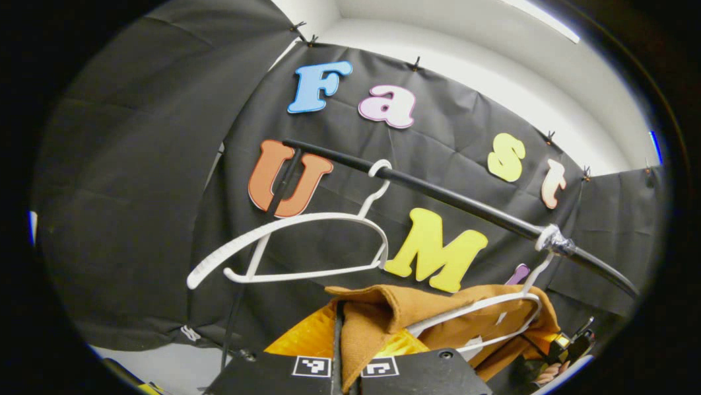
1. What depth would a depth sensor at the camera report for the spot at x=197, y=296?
0.700 m.
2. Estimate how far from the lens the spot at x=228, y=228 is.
0.753 m.
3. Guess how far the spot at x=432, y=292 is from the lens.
0.650 m.
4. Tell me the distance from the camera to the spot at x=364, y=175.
0.715 m.
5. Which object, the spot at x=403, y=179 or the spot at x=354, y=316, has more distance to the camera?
The spot at x=403, y=179.
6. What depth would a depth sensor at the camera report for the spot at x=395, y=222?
0.691 m.
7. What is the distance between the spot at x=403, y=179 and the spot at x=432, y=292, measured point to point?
0.629 m.
